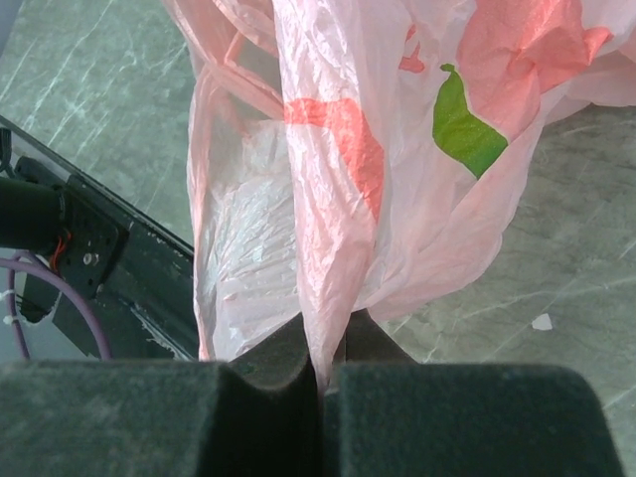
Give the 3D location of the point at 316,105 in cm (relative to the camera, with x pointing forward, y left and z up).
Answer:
(9.3, 0.0, 2.9)

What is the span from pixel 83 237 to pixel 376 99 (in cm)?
38.9

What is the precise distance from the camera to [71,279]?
0.412m

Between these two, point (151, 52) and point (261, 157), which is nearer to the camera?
point (261, 157)

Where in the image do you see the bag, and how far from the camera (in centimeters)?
(373, 128), 9.0 centimeters

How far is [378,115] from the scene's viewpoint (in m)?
0.091

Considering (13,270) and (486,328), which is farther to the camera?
(13,270)

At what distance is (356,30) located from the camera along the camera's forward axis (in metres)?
0.090

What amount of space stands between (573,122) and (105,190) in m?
0.391

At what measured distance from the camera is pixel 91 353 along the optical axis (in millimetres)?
390

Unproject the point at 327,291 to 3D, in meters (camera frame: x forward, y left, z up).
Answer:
(0.088, -0.002, -0.011)

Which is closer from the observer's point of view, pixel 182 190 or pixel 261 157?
pixel 261 157

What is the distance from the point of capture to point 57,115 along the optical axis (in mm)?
483

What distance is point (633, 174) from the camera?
0.201 m

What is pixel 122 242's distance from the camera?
390mm

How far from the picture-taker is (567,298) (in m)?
0.210

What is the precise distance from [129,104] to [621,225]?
411 mm

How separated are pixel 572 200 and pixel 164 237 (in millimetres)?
304
